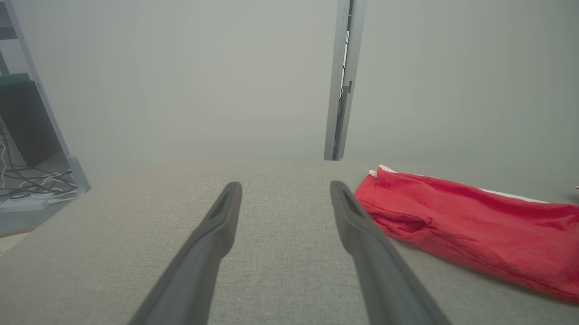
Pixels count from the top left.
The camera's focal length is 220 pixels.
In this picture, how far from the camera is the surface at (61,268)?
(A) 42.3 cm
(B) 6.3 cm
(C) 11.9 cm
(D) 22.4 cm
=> (D)
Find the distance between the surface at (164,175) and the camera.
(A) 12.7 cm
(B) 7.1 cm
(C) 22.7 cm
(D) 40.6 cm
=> (D)
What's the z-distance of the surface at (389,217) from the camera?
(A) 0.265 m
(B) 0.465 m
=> (A)
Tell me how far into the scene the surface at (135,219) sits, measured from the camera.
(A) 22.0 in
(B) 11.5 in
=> (B)
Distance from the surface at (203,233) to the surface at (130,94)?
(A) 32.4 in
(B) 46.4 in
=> (A)
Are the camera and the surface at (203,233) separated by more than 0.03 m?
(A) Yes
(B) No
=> (A)
